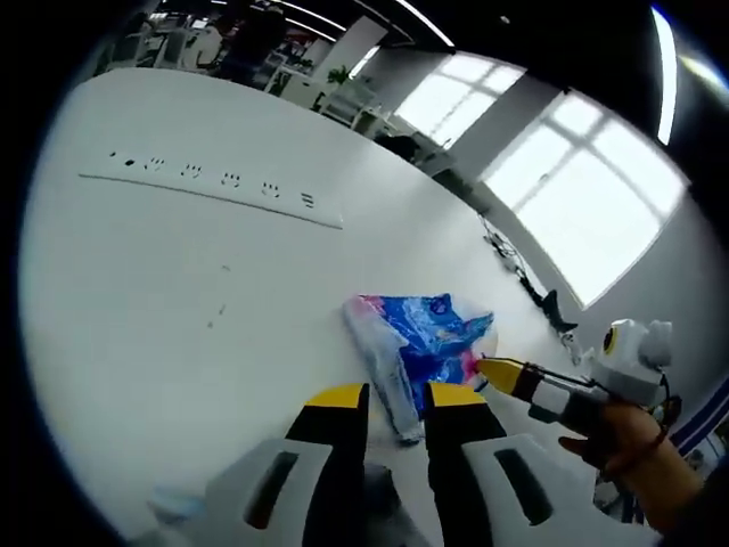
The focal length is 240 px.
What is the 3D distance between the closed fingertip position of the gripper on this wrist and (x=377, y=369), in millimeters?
14

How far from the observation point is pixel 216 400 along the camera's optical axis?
0.078 metres

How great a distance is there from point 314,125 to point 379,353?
21.58 inches

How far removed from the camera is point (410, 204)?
0.454 metres

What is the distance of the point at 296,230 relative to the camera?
191 mm

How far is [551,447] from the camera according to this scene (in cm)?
21.6

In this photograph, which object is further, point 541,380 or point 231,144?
point 231,144

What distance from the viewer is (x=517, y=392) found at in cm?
17.4

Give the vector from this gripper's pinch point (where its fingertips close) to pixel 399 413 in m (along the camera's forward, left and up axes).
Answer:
(0.002, -0.008, -0.026)

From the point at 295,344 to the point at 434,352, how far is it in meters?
0.089

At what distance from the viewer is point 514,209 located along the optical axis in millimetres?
2071

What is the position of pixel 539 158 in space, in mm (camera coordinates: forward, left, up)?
(1866, -1522, 1246)

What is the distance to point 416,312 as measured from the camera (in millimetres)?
206

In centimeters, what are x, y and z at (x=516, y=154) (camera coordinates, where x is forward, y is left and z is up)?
(205.6, -135.9, 136.1)

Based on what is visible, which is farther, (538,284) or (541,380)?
(538,284)

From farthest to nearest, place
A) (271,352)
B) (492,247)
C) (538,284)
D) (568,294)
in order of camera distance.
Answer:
1. (568,294)
2. (538,284)
3. (492,247)
4. (271,352)

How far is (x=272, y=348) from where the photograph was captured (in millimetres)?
115

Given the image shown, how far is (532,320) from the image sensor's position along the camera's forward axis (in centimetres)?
52.3

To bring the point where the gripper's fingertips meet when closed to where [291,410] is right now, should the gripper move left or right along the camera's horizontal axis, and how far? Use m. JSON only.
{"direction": "left", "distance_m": 0.046}

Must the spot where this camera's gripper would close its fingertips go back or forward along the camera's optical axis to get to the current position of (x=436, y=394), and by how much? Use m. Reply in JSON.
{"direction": "back", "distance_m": 0.026}

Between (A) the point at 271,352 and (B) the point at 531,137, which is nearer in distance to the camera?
(A) the point at 271,352

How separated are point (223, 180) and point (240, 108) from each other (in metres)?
0.287

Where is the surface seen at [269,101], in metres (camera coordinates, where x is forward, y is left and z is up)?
(0.413, 0.294, 0.440)

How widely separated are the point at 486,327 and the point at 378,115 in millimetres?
3120

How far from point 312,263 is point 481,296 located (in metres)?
0.284

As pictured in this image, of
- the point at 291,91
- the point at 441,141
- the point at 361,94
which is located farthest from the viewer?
the point at 441,141

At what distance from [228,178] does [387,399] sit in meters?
0.227
